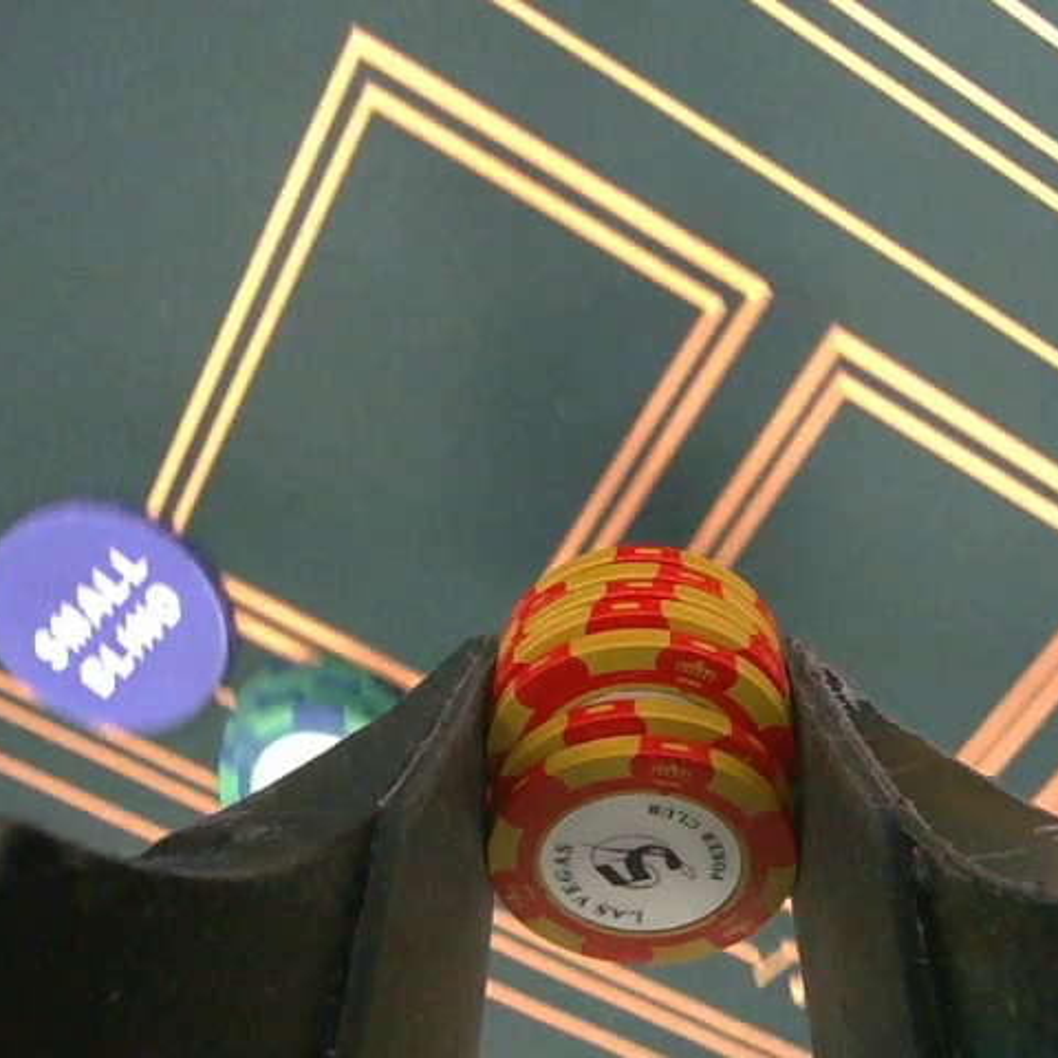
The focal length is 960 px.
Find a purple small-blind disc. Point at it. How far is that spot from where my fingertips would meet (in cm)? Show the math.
Where the fingertips would meet: at (640, 712), depth ≈ 14.8 cm
Purple small-blind disc: at (100, 600), depth ≈ 18.1 cm
Forward = object depth − fingertip depth = 18.1 − 14.8 = 3.3 cm
Right of the fingertips ≈ -10.3 cm
Down from the fingertips ≈ -1.5 cm
Total distance = √(forward² + right² + down²) = √(3.3² + (-10.3)² + (-1.5)²) = 10.9 cm
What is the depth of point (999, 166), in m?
0.156
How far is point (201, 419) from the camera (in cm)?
17.2
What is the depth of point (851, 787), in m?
0.090
